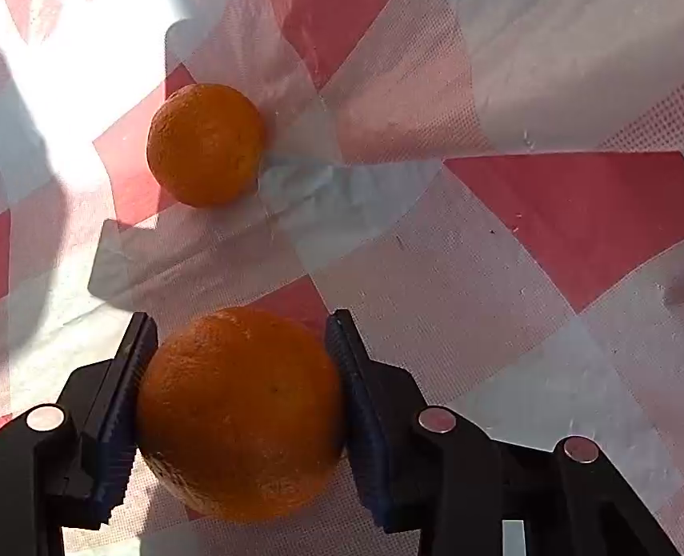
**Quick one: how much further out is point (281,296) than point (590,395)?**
Roughly 3.4 cm.

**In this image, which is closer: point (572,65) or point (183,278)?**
Point (572,65).

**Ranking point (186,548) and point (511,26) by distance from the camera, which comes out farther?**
Point (186,548).

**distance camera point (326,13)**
Roughly 12.0 cm.

